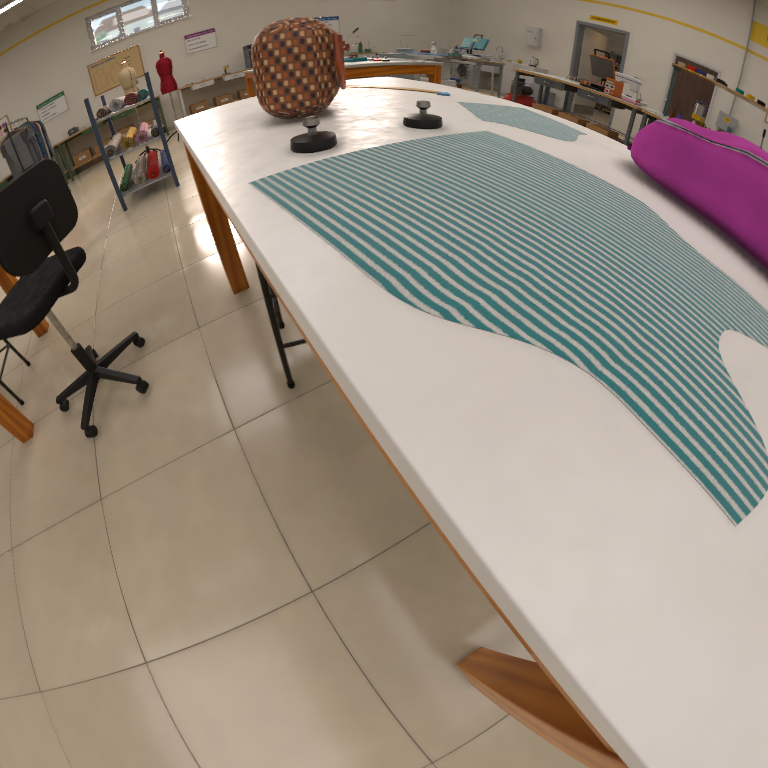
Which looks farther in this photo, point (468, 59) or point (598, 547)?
point (468, 59)

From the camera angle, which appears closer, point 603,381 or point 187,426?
point 603,381

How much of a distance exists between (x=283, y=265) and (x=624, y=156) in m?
0.79

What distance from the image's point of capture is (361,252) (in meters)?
0.28

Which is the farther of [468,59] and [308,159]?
[468,59]

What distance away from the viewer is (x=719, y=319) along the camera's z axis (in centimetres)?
24.1

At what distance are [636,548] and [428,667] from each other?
87.9cm

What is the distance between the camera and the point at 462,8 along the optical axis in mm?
5214

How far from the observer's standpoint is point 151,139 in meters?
2.23

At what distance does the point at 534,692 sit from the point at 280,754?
768mm

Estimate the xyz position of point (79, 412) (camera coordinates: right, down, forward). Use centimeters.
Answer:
(-135.4, 12.7, 120.2)

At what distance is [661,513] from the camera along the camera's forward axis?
0.484ft

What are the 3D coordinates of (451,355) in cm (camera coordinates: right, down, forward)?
(4.1, -1.7, 21.4)

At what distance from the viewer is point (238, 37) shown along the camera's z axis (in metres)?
4.30

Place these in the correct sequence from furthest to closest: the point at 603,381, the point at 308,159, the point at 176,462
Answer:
1. the point at 176,462
2. the point at 308,159
3. the point at 603,381

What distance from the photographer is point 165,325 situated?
1.49 metres

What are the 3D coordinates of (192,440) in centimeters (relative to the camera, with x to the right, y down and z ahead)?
(-67.3, 19.8, 113.7)

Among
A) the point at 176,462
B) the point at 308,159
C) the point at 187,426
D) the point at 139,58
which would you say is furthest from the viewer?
the point at 139,58

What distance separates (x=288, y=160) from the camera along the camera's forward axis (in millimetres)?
443

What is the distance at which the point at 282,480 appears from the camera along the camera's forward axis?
3.467ft

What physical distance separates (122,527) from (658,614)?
1358mm

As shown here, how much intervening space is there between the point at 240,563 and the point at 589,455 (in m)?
1.02

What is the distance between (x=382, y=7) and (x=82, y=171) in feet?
24.01
